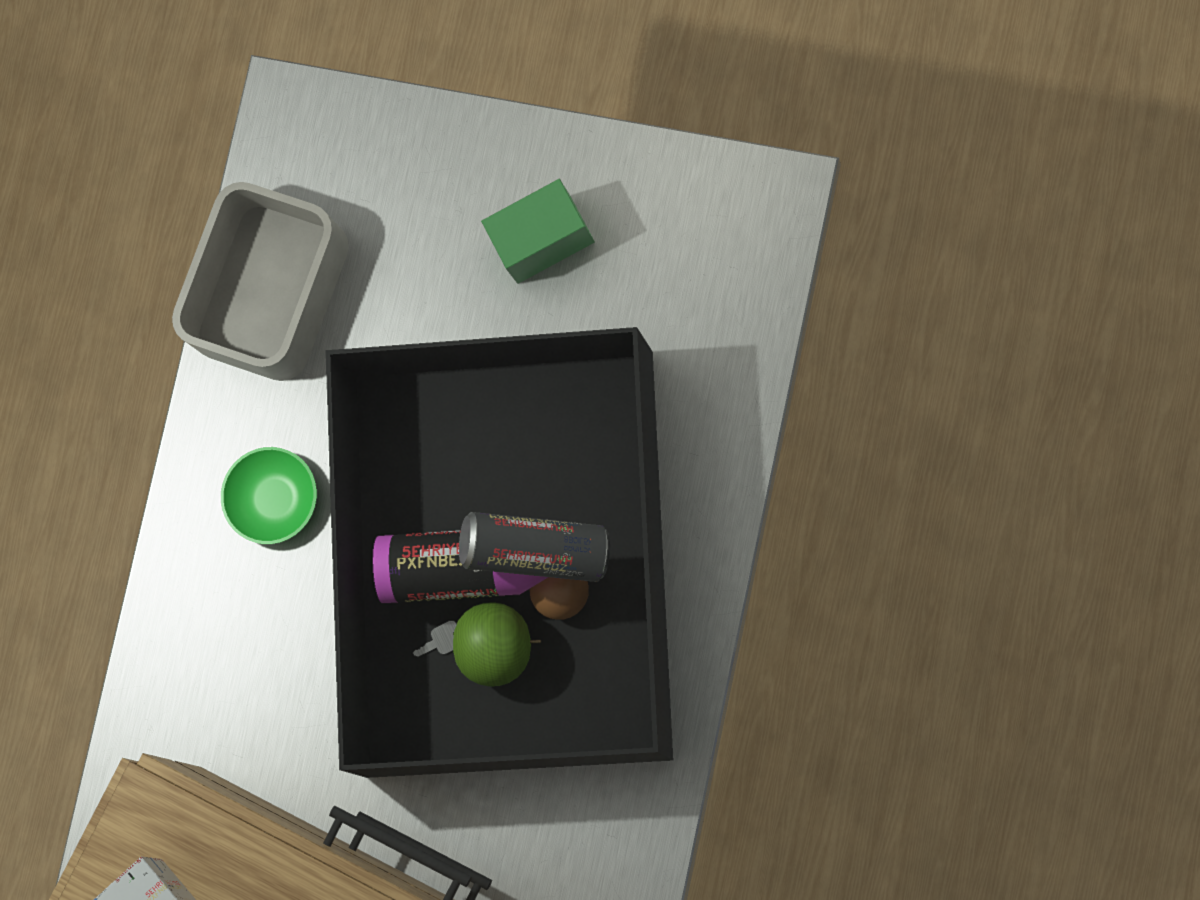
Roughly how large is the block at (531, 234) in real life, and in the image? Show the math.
Actual size: about 8.7 cm
Edges: (498, 252), (577, 210)
Size in pixels = sqrt((577 - 498)^2 + (252 - 210)^2) = 89 px
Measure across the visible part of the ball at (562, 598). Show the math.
Actual size: about 5.2 cm
Edges: (530, 596), (585, 601)
Size in pixels = sqrt((585 - 530)^2 + (601 - 596)^2) = 55 px
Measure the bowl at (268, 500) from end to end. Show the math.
Actual size: about 9.5 cm
Edges: (268, 447), (268, 543)
Size in pixels = 543 - 447 = 96 px
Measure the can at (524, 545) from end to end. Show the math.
Actual size: about 14.0 cm
Edges: (459, 539), (609, 554)
Size in pixels = sqrt((609 - 459)^2 + (554 - 539)^2) = 151 px
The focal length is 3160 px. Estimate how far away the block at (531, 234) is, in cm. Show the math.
Distance from the camera = focal length * actual size / size in pixels = 3160 * 8.7 / 89 = 308.9 cm
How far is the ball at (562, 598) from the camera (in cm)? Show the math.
Distance from the camera = focal length * actual size / size in pixels = 3160 * 5.2 / 55 = 298.8 cm
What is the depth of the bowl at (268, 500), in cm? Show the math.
Distance from the camera = focal length * actual size / size in pixels = 3160 * 9.5 / 96 = 312.7 cm
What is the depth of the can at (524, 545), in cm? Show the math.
Distance from the camera = focal length * actual size / size in pixels = 3160 * 14.0 / 151 = 293.0 cm
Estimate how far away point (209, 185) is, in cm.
410.8
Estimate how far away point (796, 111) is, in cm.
401.4
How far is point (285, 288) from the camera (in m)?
3.148
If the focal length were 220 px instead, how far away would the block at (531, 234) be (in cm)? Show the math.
Distance from the camera = focal length * actual size / size in pixels = 220 * 8.7 / 89 = 21.5 cm
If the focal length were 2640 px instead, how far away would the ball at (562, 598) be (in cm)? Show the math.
Distance from the camera = focal length * actual size / size in pixels = 2640 * 5.2 / 55 = 249.6 cm
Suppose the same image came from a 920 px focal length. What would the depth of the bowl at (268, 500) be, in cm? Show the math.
Distance from the camera = focal length * actual size / size in pixels = 920 * 9.5 / 96 = 91.0 cm
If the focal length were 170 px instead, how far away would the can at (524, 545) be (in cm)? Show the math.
Distance from the camera = focal length * actual size / size in pixels = 170 * 14.0 / 151 = 15.8 cm
